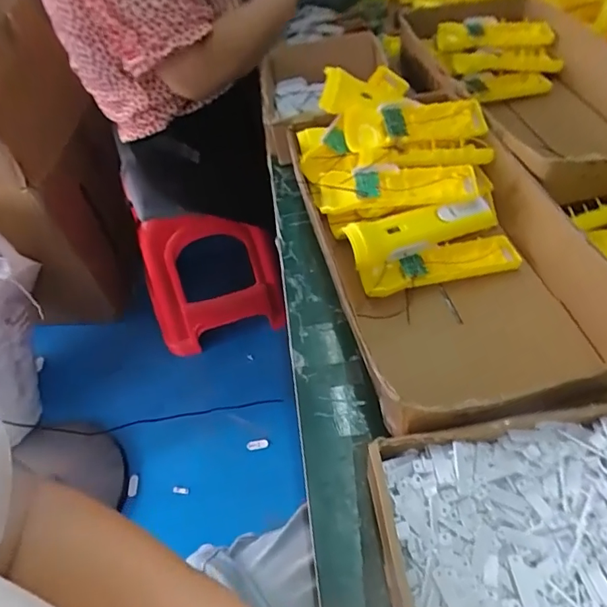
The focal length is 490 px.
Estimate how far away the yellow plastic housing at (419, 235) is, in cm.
52.0
